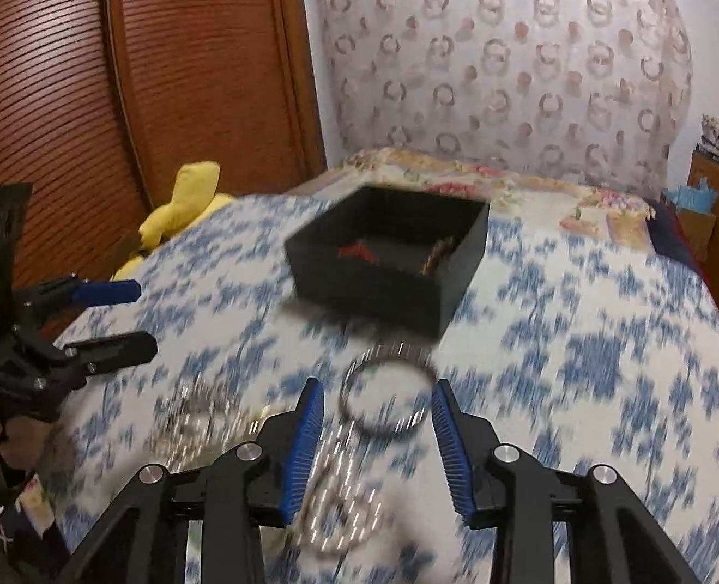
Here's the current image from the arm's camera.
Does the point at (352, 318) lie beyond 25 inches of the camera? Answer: no
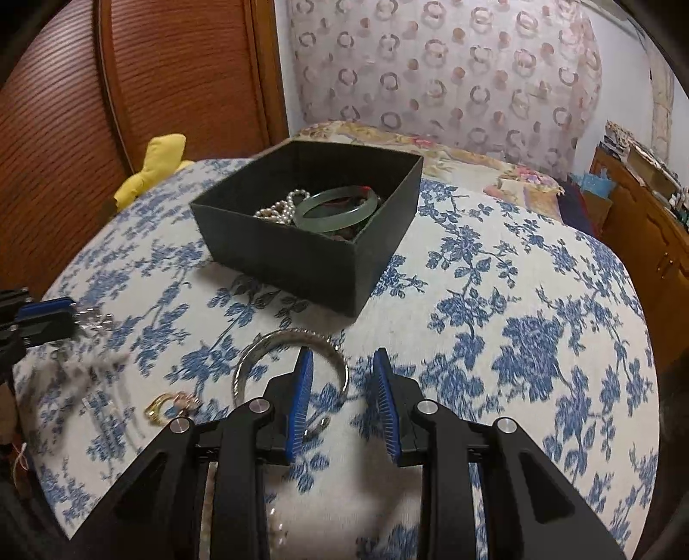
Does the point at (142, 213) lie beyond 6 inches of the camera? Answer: yes
